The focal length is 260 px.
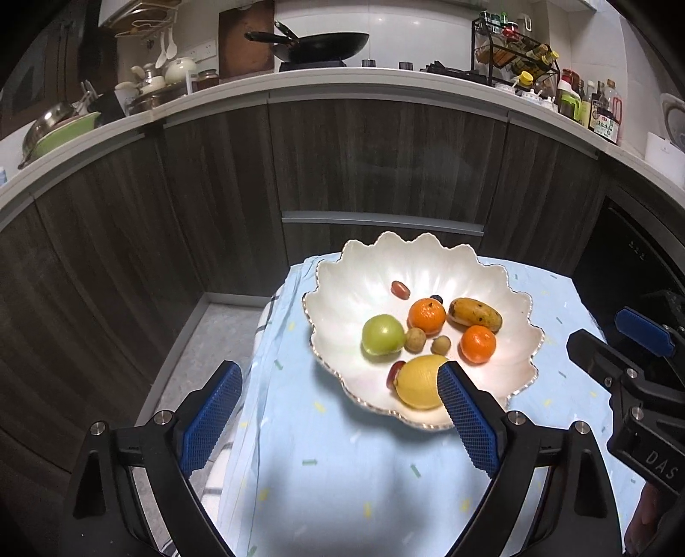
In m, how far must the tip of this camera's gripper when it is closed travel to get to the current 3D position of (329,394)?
0.15

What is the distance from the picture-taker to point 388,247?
0.38m

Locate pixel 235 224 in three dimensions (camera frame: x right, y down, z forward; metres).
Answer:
(-0.319, -0.207, 0.744)

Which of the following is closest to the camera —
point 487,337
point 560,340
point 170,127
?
point 487,337

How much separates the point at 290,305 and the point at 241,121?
51.2cm

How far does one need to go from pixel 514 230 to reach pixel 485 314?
538 mm

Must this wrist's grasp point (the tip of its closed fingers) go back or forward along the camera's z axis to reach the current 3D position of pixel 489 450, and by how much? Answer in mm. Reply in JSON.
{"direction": "back", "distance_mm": 71}

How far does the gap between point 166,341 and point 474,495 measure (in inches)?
35.84

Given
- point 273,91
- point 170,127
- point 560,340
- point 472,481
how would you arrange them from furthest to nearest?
1. point 170,127
2. point 273,91
3. point 560,340
4. point 472,481

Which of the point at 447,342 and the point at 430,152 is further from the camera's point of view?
the point at 430,152

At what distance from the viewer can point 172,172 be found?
0.62 meters

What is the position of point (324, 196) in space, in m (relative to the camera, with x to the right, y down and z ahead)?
(-0.040, -0.252, 0.663)

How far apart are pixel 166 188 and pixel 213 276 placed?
376mm

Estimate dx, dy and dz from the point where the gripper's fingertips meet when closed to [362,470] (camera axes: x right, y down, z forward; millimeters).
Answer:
(22, 133, 75)

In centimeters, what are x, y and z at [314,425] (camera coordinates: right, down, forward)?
(-2.6, 13.3, 23.9)

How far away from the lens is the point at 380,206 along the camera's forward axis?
0.67 metres

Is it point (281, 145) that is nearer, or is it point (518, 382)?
point (518, 382)

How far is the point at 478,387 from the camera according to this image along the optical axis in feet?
0.83

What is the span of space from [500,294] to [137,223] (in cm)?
84.9

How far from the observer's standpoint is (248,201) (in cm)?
68.7

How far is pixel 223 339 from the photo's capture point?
3.026ft

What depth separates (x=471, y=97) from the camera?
16.41 inches

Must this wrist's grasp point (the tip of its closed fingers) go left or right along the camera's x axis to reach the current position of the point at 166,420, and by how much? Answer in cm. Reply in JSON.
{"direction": "left", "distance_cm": 5.6}

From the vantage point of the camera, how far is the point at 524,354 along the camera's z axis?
24.0 centimetres

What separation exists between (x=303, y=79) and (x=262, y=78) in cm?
9.9

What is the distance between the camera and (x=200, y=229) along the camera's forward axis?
76.5 cm
